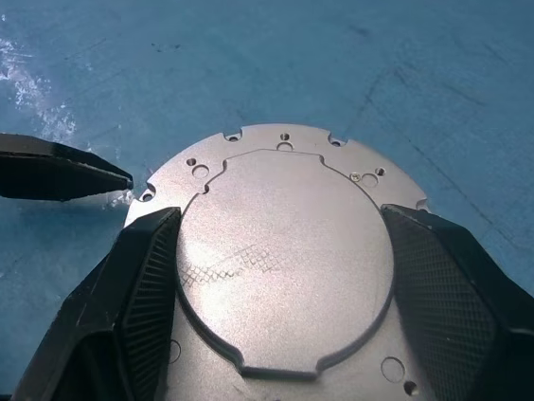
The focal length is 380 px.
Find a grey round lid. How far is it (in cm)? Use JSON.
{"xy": [285, 263], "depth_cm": 9.5}
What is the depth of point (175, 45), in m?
0.222
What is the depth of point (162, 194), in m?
0.112
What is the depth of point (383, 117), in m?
0.183
